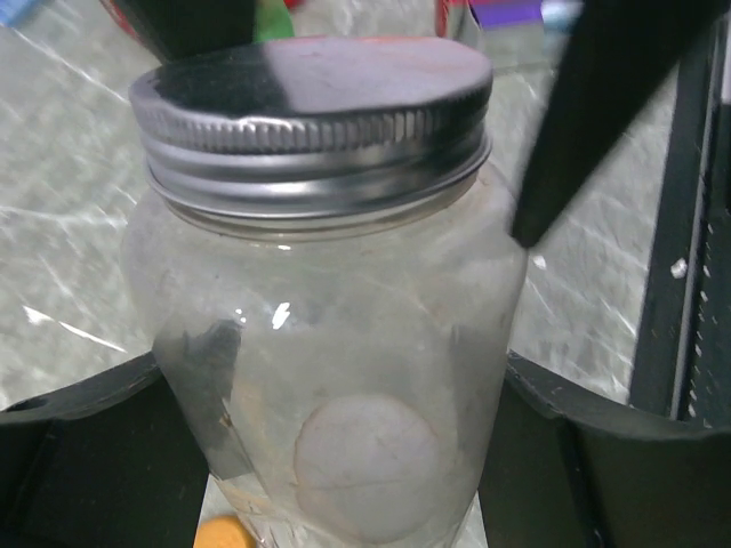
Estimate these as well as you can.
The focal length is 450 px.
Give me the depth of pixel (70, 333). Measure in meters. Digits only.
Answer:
0.332
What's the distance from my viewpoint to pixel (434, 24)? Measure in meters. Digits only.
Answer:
0.457
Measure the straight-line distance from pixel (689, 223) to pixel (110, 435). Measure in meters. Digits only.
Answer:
0.401
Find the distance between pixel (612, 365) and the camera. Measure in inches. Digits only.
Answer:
11.5
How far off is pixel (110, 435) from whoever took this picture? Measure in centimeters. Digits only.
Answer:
7.6
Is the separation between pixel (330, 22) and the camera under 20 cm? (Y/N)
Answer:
N
